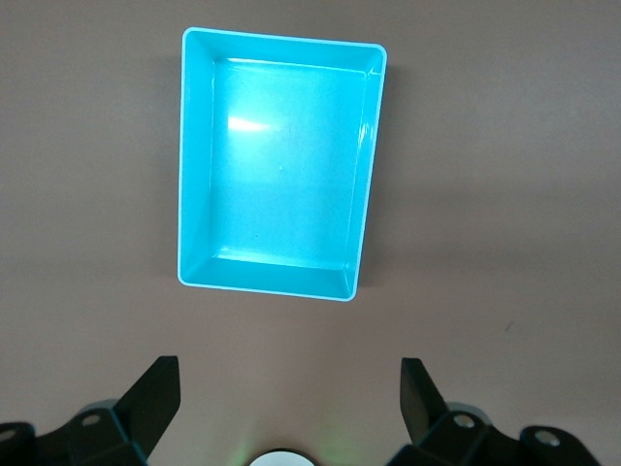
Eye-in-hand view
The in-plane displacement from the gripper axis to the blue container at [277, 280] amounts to 4.4 cm left and 3.4 cm down.
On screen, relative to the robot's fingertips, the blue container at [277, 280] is higher.
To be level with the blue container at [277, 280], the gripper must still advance 38.2 cm.
